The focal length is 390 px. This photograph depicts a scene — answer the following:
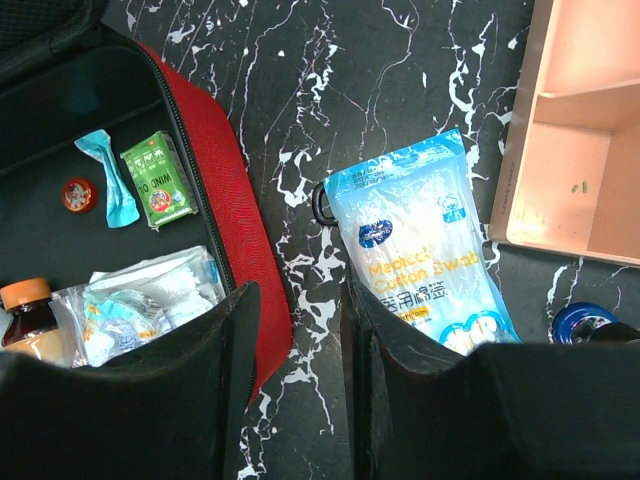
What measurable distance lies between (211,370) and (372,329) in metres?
0.037

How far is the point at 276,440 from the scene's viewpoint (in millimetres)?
287

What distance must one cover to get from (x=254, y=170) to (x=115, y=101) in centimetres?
10.1

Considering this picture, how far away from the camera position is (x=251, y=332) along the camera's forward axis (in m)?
0.128

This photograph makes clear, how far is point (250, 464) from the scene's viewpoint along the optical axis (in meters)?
0.290

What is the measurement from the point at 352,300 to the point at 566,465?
8.9 centimetres

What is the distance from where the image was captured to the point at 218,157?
0.780 feet

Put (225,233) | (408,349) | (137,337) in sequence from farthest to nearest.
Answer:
(137,337)
(225,233)
(408,349)

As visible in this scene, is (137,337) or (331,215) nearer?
(137,337)

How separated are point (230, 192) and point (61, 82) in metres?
0.112

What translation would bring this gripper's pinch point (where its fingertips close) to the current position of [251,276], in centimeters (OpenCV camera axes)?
(-3.3, 0.3, 8.3)

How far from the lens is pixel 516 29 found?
25.3 centimetres

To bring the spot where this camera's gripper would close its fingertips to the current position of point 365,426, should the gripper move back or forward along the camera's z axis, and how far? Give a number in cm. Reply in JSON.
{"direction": "back", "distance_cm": 6.3}

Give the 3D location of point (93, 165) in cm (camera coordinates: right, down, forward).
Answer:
(-17.3, -6.0, 29.7)

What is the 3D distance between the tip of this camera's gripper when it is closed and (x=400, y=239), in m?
0.122

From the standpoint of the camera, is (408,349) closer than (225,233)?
Yes

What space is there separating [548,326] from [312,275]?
0.523 feet

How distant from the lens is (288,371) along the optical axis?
28.4 cm

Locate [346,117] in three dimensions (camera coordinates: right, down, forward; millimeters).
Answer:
(18, -88, 273)

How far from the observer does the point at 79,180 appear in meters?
0.295

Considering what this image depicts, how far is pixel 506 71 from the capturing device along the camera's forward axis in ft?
0.836

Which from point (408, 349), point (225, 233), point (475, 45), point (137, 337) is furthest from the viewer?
point (475, 45)

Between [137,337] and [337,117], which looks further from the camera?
[337,117]

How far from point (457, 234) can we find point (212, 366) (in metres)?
0.203

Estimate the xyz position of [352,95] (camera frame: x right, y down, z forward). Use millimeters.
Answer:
(22, -103, 272)

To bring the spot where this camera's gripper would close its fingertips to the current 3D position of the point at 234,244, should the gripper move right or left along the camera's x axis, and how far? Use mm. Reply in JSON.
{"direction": "left", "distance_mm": 40}

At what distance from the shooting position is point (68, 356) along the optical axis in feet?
0.902
